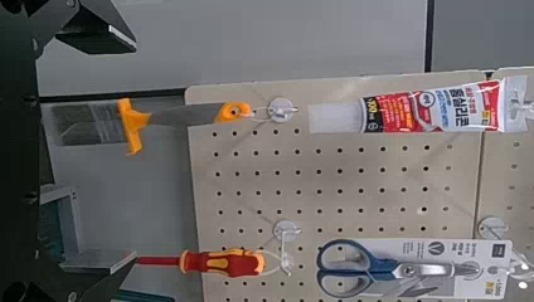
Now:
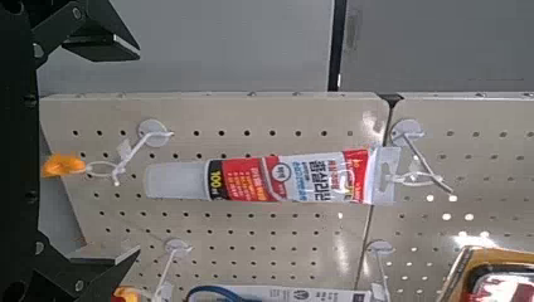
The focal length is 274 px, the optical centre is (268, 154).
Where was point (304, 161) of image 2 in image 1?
[444, 89]
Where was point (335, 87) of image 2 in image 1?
[429, 72]
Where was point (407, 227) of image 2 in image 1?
[518, 199]
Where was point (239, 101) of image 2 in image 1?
[356, 79]
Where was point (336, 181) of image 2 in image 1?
[474, 106]
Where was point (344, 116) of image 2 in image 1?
hidden
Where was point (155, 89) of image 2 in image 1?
[279, 79]
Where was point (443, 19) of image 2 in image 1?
[516, 13]
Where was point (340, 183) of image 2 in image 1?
[477, 107]
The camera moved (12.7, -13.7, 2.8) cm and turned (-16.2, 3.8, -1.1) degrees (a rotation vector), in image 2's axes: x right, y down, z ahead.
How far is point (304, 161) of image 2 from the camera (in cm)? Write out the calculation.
In image 1: (444, 89)
Lens distortion: small
Without the rotation = (444, 89) rotated by (16.2, -3.8, 1.1) degrees = (439, 7)
Disparity in y = 7 - 161 = -154 px
Pixels from centre = 7 - 154 = -147 px
Depth = (focal length * move down - pixels from centre * move ahead) / disparity = (274 * (-13.7) - (-147) * 2.8) / (-154) = (-3753.8 - (-411.6)) / (-154) = -3342.2 / (-154) = 21.7 cm
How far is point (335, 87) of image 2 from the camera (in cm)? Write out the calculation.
In image 1: (429, 72)
Lens distortion: small
Without the rotation = (429, 72) rotated by (16.2, -3.8, 1.1) degrees = (427, -14)
Disparity in y = -14 - 87 = -101 px
Pixels from centre = -14 - 154 = -168 px
Depth = (focal length * move down - pixels from centre * move ahead) / disparity = (274 * (-13.7) - (-168) * 2.8) / (-101) = (-3753.8 - (-470.4)) / (-101) = -3283.4 / (-101) = 32.5 cm
